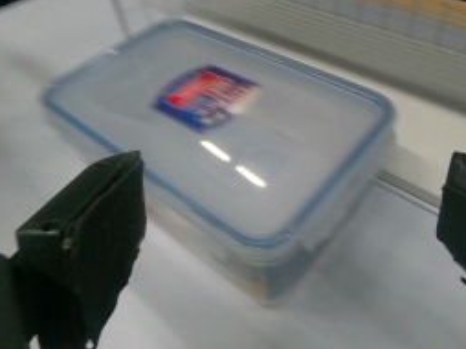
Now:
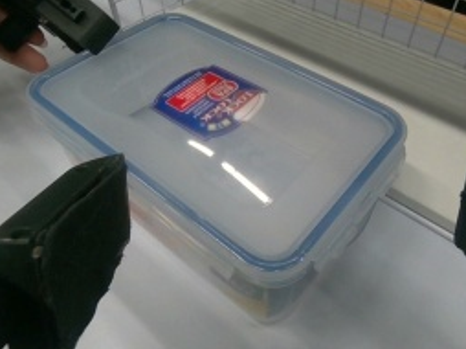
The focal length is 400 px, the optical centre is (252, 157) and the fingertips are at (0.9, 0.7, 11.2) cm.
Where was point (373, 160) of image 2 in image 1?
[363, 144]
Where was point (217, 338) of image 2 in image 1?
[222, 323]
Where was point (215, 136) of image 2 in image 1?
[211, 129]
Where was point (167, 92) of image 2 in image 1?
[166, 92]
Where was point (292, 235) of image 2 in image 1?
[282, 216]
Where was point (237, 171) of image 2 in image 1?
[231, 160]
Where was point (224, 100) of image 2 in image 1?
[220, 95]
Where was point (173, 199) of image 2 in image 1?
[171, 188]
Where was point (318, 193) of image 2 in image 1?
[307, 177]
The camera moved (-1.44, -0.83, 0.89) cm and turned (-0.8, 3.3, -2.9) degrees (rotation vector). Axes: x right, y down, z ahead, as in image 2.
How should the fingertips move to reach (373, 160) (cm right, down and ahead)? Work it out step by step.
Match in image 1: (363, 144)
Lens distortion: small
Without the rotation = (363, 144) rotated by (0.8, -3.3, 2.9) degrees = (339, 144)
Disparity in x = 339 - 373 = -34 px
Pixels from centre = 339 - 252 = 87 px
Depth = (focal length * move right - pixels from centre * move ahead) / disparity = (400 * (-1.44) - 87 * 0.89) / (-34) = (-576 - 77.43) / (-34) = -653.43 / (-34) = 19.2 cm
Right of the camera = (x - centre x) * depth / focal length = (373 - 252) * 19.2 / 400 = 5.8 cm
Down from the camera = (y - centre y) * depth / focal length = (160 - 157) * 19.2 / 400 = 0.1 cm
From the fingertips = (right, down, depth) - fingertips = (5.8, 0.1, 19.2) - (0.9, 0.7, 11.2) = (4.9, -0.6, 8.0) cm
Is that point where the fingertips would close? no
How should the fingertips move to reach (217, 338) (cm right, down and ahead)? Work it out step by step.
Match in image 1: (222, 323)
Lens distortion: small
Without the rotation = (222, 323) rotated by (0.8, -3.3, 2.9) degrees = (191, 315)
Disparity in x = 191 - 217 = -26 px
Pixels from centre = 191 - 252 = -61 px
Depth = (focal length * move right - pixels from centre * move ahead) / disparity = (400 * (-1.44) - (-61) * 0.89) / (-26) = (-576 - (-54.29)) / (-26) = -521.71 / (-26) = 20.1 cm
Right of the camera = (x - centre x) * depth / focal length = (217 - 252) * 20.1 / 400 = -1.8 cm
Down from the camera = (y - centre y) * depth / focal length = (338 - 157) * 20.1 / 400 = 9.1 cm
From the fingertips = (right, down, depth) - fingertips = (-1.8, 9.1, 20.1) - (0.9, 0.7, 11.2) = (-2.7, 8.4, 8.9) cm
Is that point where the fingertips would close? no
